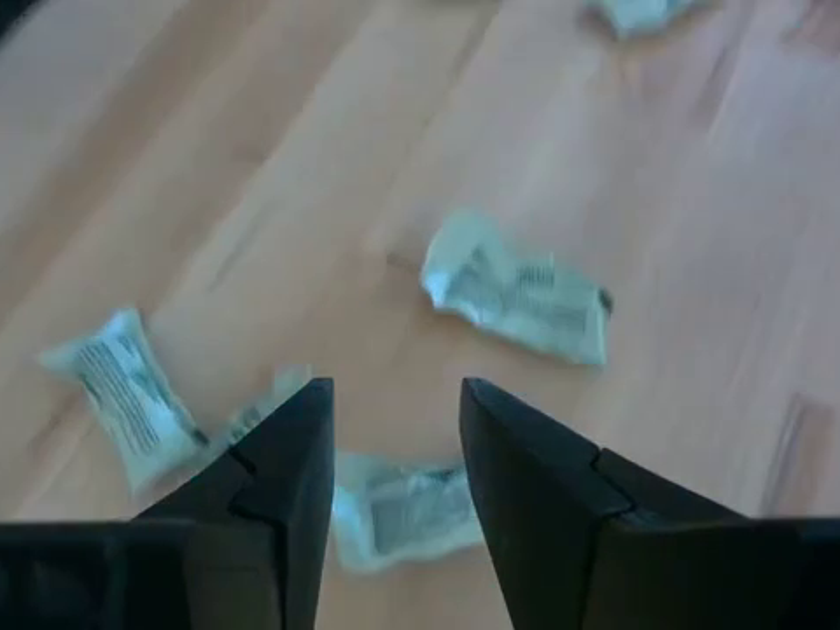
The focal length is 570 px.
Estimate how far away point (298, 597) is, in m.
0.072
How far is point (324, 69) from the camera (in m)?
0.218
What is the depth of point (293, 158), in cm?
20.2
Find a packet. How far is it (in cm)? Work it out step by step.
Pixel: (401, 508)
Opposite edges: (404, 560), (411, 466)
Apparent span = sqrt((411 - 404)^2 + (560 - 466)^2) = 94 px
True span ≈ 2.3 cm
Depth = focal length * true span / apparent span = 570 * 2.3 / 94 = 13.9 cm
